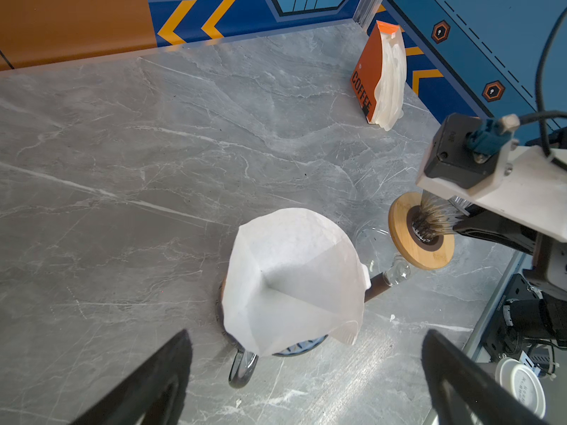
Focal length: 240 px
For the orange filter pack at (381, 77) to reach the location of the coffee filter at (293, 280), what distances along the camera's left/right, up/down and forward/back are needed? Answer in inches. left 6.4; down 12.3; back 9.6
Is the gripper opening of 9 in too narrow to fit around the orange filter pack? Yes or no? no
